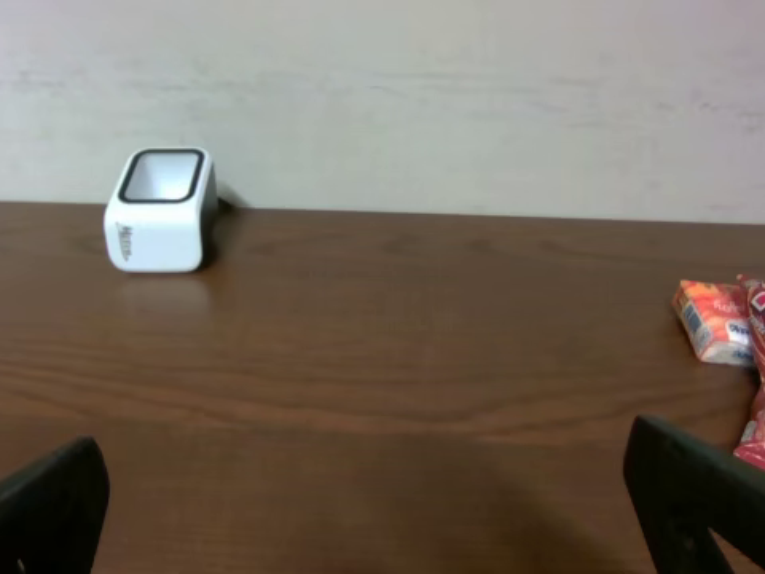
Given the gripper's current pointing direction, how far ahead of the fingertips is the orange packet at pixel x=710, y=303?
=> 286 millimeters
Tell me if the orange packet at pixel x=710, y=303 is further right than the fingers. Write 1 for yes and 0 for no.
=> 1
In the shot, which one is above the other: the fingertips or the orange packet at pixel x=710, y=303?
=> the orange packet at pixel x=710, y=303
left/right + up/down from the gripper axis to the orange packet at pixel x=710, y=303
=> right 276 millimeters; down 107 millimeters
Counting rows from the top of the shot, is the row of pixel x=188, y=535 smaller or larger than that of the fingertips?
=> larger
